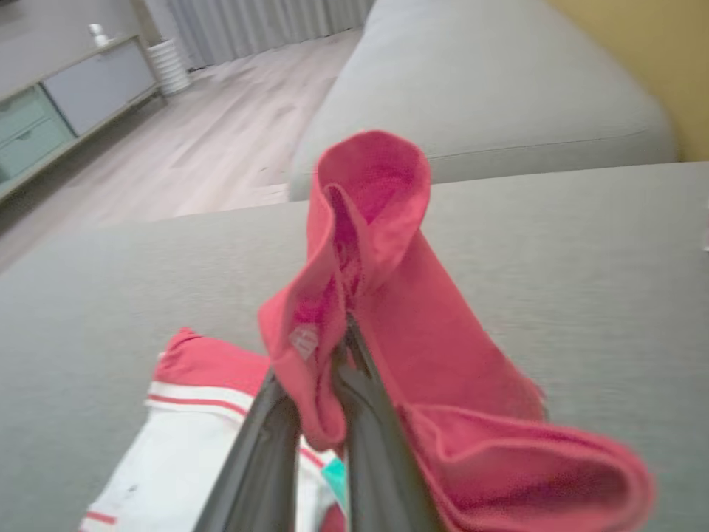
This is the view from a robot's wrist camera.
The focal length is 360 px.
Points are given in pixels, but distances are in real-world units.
Q1. Measure the spot at pixel x=679, y=125 to the spot at pixel x=331, y=125, straight line. Roughly is fine.
A1. It's about 51 cm.

Q2. Compute the norm of the vector from the spot at pixel x=226, y=37 to the spot at pixel x=77, y=323. Roughly is fine.
A2. 395 cm

Q3. For my depth test, please say which of the spot at pixel x=467, y=199 and the spot at pixel x=112, y=49 is the farther object.
A3. The spot at pixel x=112, y=49, I'd say.

Q4. Which is nearer in depth, the spot at pixel x=679, y=125 or the spot at pixel x=226, y=37?
A4. The spot at pixel x=679, y=125.

Q5. how far apart the spot at pixel x=467, y=199 and the spot at pixel x=112, y=49
Roughly is fine.
A5. Somewhere around 289 cm.

Q6. How much depth separates the spot at pixel x=77, y=323 from the spot at pixel x=331, y=125? Roughly is fine.
A6. It's 32 cm deeper.

Q7. Looking at this photo, what's the depth of the spot at pixel x=636, y=55? Roughly is fine.
A7. Looks like 67 cm.

